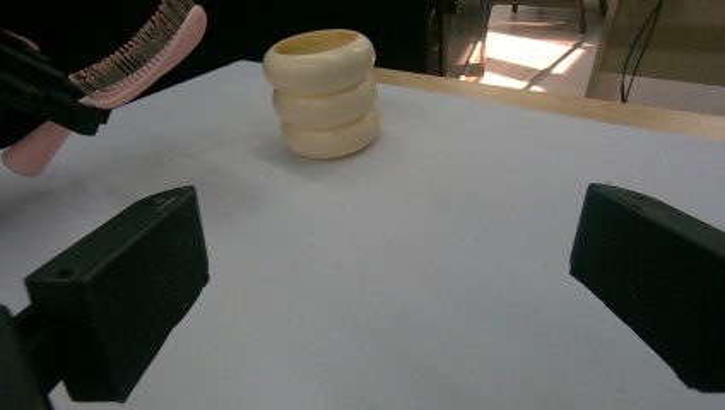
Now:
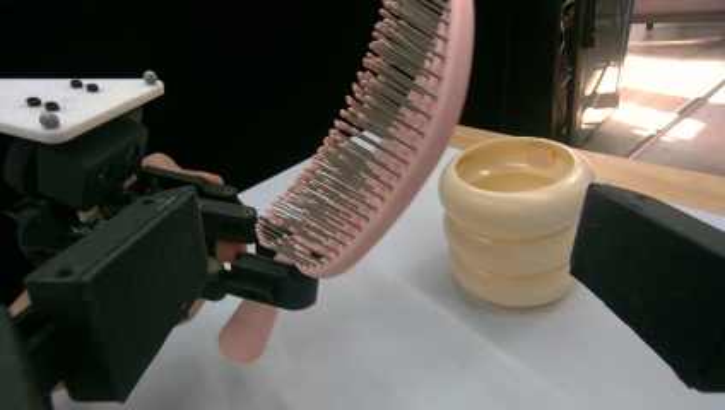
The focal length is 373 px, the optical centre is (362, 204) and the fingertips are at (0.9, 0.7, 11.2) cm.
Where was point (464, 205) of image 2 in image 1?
[279, 71]
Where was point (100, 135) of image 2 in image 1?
out of view
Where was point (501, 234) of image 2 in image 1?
[307, 91]
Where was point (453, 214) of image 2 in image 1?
[276, 84]
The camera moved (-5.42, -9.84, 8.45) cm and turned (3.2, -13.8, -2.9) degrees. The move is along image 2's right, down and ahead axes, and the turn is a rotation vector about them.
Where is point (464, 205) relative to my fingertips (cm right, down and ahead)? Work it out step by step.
Same point in image 1: (279, 71)
Lens distortion: small
Without the rotation = (279, 71) rotated by (-3.2, 13.8, 2.9) degrees = (377, 95)
Disparity in y = 95 - 205 = -110 px
Pixels from centre = 95 - 204 = -109 px
Depth = (focal length * move down - pixels from centre * move ahead) / disparity = (373 * (-9.84) - (-109) * 8.45) / (-110) = (-3670.32 - (-921.05)) / (-110) = -2749.27 / (-110) = 25.0 cm
Right of the camera = (x - centre x) * depth / focal length = (464 - 362) * 25.0 / 373 = 6.8 cm
Down from the camera = (y - centre y) * depth / focal length = (205 - 204) * 25.0 / 373 = 0.1 cm
Offset = (right, down, depth) - fingertips = (6.8, 0.1, 25.0) - (0.9, 0.7, 11.2) = (5.9, -0.6, 13.8) cm
Between the fingers? no
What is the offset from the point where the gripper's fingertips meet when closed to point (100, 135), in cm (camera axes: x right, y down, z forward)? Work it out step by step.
Same point in image 1: out of view, so can't triangulate
Depth: about 16.1 cm
Right of the camera = (x - centre x) * depth / focal length = (100 - 362) * 16.1 / 373 = -11.3 cm
Down from the camera = (y - centre y) * depth / focal length = (135 - 204) * 16.1 / 373 = -3.0 cm
Offset = (right, down, depth) - fingertips = (-11.3, -3.0, 16.1) - (0.9, 0.7, 11.2) = (-12.2, -3.7, 4.9) cm
Between the fingers? no
